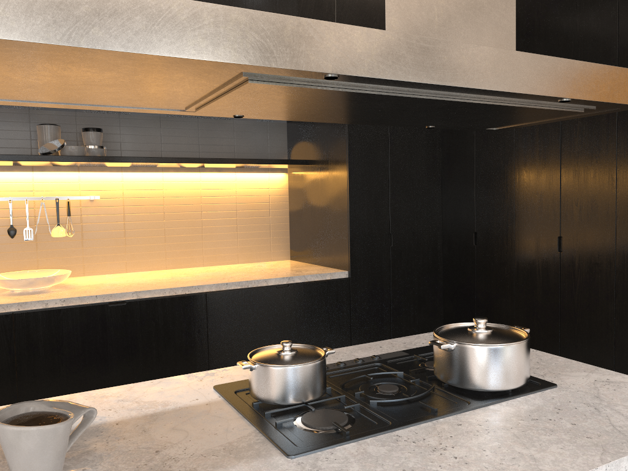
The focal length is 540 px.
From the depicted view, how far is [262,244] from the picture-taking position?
15.6 feet

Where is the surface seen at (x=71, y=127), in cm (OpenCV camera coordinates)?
(-179, -80, 400)

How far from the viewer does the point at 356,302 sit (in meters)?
4.05

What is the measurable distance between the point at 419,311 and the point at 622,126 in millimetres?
1979

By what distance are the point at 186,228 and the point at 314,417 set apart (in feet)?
11.0

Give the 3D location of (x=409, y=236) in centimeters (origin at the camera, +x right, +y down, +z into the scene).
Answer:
(75, 1, 426)

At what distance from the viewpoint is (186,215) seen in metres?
4.44

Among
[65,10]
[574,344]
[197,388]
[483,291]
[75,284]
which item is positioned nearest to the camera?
[65,10]

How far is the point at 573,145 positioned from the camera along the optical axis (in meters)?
3.34

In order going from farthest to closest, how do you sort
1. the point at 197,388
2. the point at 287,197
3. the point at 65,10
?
the point at 287,197 > the point at 197,388 > the point at 65,10

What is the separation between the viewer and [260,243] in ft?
15.6

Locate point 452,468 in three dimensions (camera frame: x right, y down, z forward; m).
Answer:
(0.27, 0.45, 1.05)

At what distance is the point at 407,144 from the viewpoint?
13.8 ft

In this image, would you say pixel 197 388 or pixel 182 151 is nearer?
pixel 197 388

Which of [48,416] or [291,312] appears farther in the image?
[291,312]

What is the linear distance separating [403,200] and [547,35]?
58.5 inches

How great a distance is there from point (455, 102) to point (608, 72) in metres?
0.43

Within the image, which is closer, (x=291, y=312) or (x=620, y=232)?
(x=620, y=232)

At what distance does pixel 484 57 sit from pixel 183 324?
2743 mm

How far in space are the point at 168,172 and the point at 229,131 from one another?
2.06ft

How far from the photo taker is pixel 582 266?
3324 millimetres

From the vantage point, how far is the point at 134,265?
4.26m

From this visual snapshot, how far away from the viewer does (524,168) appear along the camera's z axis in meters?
3.67
